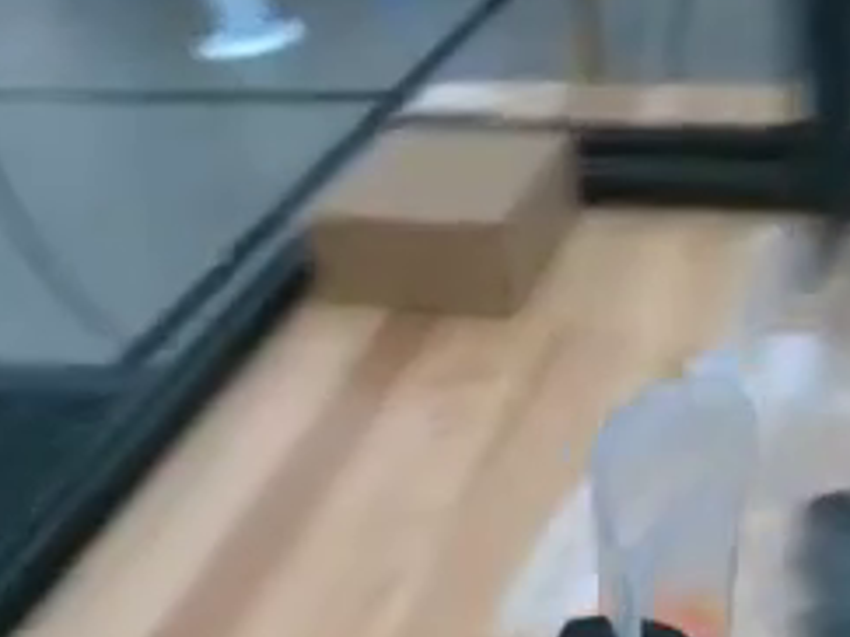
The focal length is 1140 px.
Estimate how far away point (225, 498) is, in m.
0.47
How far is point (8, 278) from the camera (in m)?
2.41
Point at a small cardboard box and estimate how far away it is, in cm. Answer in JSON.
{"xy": [438, 218], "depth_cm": 54.0}
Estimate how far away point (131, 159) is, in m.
2.84
